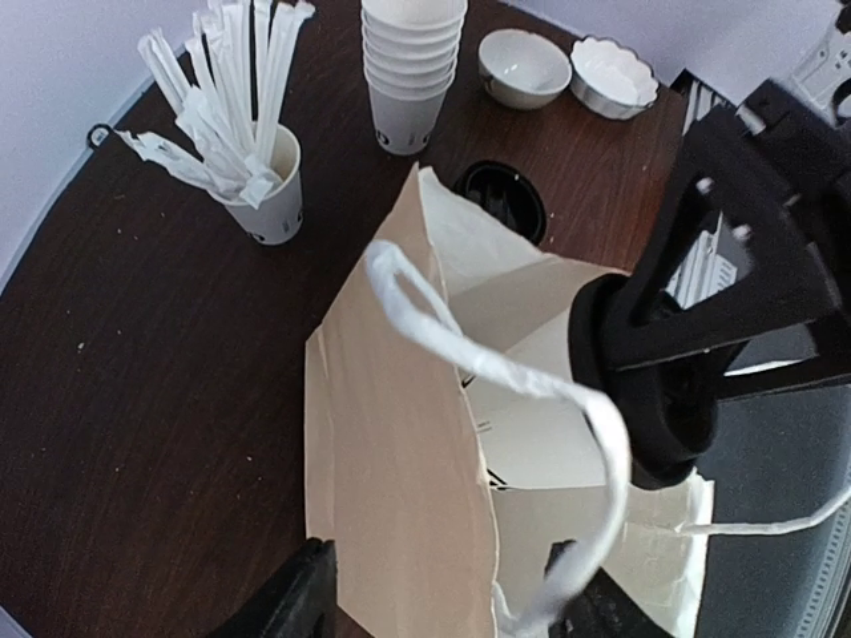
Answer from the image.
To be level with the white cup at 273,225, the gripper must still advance 33 centimetres.
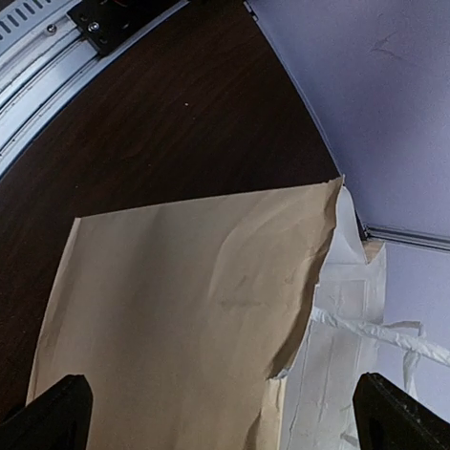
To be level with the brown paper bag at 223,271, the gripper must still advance 8 centimetres.
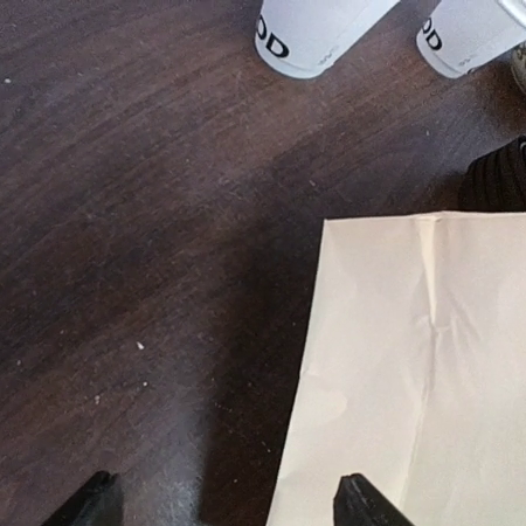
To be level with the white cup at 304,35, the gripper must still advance 20 centimetres.
